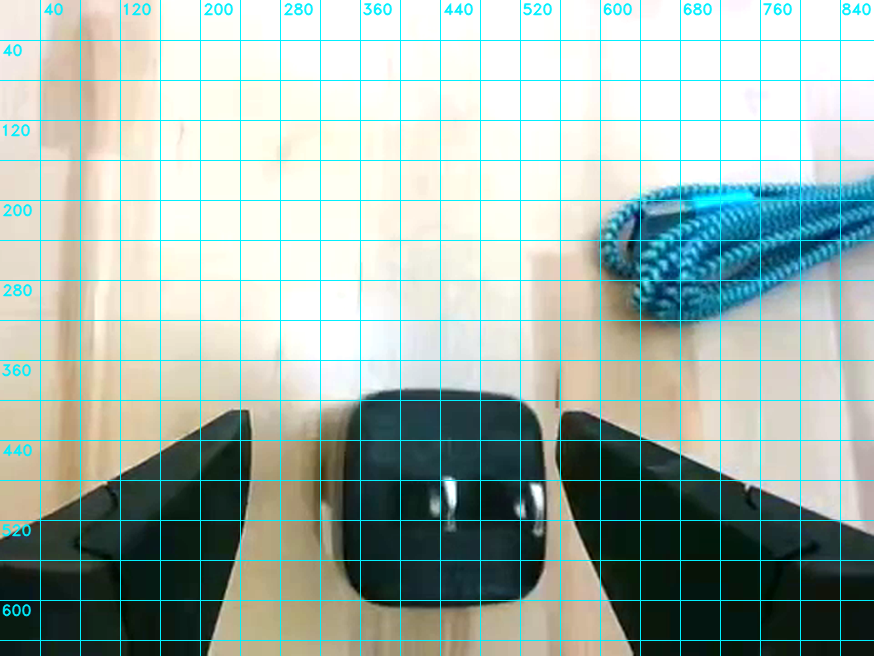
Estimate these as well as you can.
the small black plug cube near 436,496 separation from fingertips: 1.1 inches.
